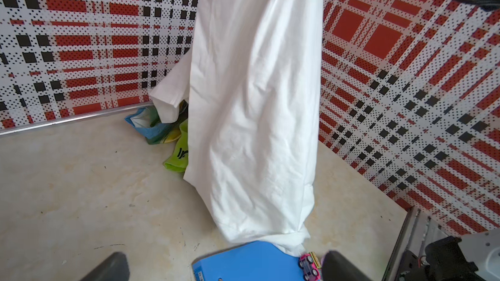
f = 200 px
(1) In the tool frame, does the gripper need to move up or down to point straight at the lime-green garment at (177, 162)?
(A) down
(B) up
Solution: (A) down
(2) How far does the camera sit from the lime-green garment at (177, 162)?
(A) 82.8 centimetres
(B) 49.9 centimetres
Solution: (B) 49.9 centimetres
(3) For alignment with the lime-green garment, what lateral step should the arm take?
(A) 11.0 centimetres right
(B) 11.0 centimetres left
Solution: (B) 11.0 centimetres left
